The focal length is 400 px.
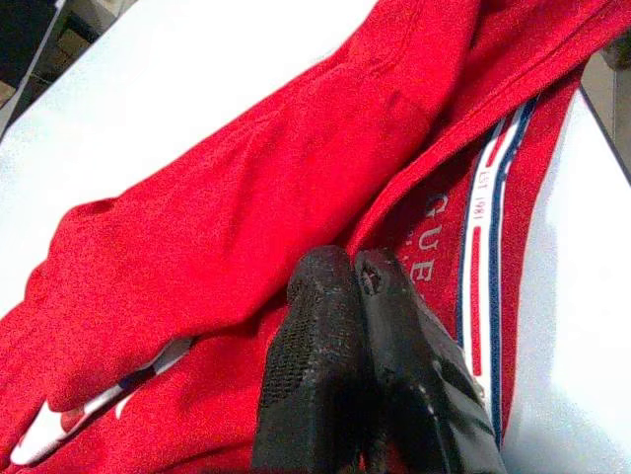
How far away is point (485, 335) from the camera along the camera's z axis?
0.100m

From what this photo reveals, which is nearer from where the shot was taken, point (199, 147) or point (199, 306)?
point (199, 306)

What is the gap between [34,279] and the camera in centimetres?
24.5

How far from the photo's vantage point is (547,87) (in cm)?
12.0

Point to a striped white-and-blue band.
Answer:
[483, 218]

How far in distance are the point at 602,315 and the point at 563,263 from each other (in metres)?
0.016

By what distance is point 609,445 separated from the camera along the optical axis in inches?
3.47

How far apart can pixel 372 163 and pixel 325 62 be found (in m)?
0.065

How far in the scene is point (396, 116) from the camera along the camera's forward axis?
4.73 inches

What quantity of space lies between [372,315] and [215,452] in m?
0.083

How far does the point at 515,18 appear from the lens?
12.2cm

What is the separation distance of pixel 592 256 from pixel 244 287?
0.324 feet

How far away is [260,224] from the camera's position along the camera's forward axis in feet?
0.420

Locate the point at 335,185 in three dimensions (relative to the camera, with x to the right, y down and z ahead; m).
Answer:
(0.005, -0.016, 0.122)

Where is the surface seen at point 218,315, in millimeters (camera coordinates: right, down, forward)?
(-32, 24, 125)

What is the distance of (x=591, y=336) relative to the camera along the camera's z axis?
9.7cm

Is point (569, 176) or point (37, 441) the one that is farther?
point (37, 441)

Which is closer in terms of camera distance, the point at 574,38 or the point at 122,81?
the point at 574,38
